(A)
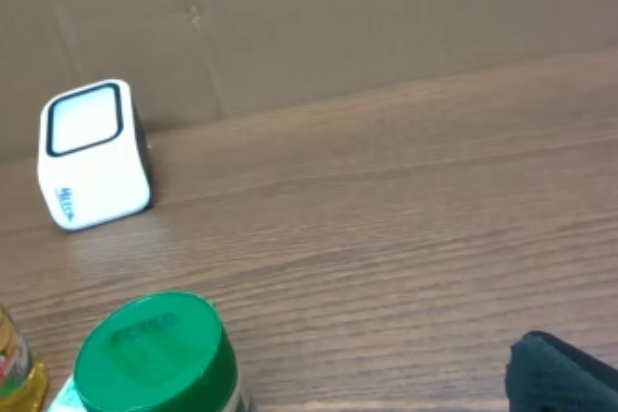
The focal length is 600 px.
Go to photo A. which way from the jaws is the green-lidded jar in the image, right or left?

Left

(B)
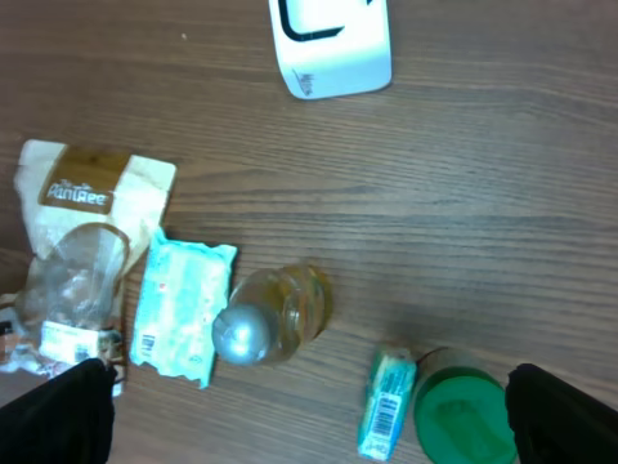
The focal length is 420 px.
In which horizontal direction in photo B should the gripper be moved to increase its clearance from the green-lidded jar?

Left

